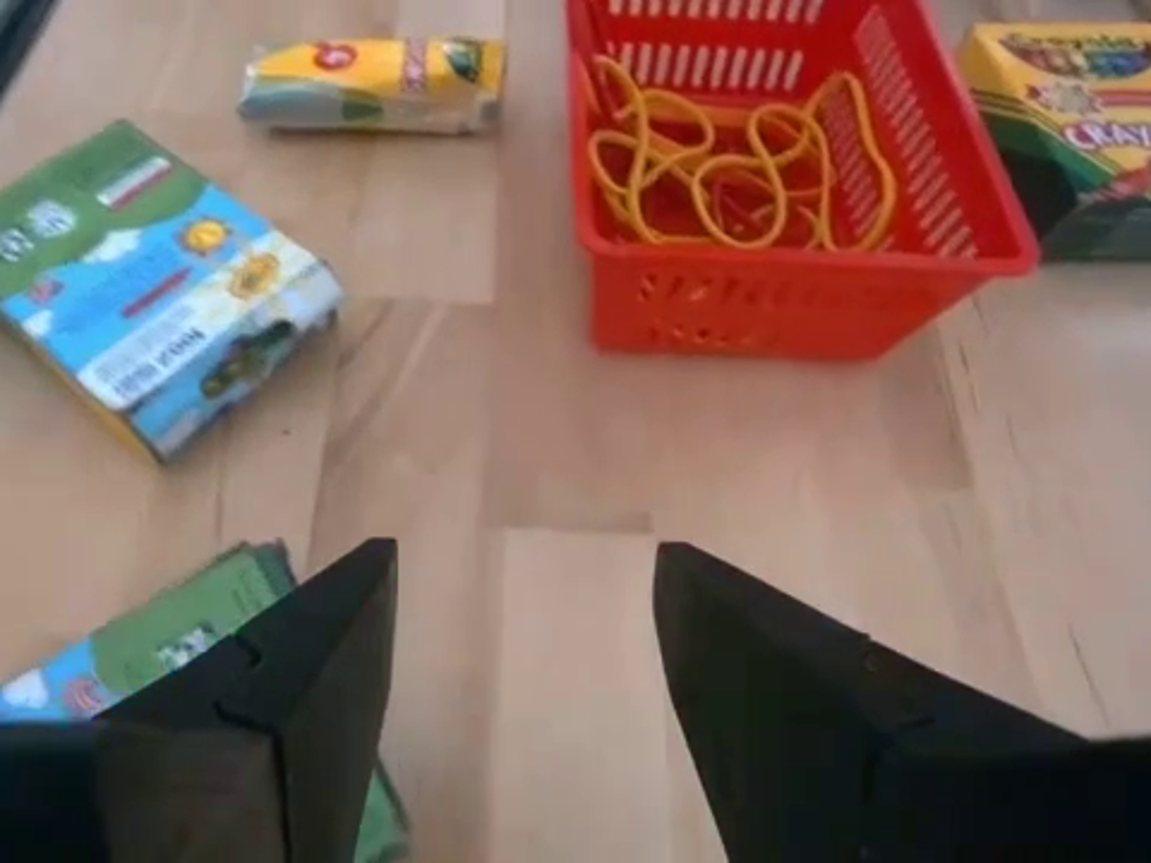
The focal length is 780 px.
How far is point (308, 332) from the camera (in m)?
0.23
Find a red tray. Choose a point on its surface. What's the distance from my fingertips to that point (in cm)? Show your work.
Where the fingertips would meet: pixel (540, 570), depth: about 10.9 cm
Red tray: pixel (799, 169), depth: about 27.8 cm
Forward = object depth - fingertip depth = 27.8 - 10.9 = 16.9 cm
Right of the fingertips: about 11.0 cm
Down from the fingertips: about -11.5 cm
Distance = sqrt(forward^2 + right^2 + down^2) = sqrt(16.9^2 + 11.0^2 + (-11.5)^2) = 23.2 cm
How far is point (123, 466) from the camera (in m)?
0.22
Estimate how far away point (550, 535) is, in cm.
21.1
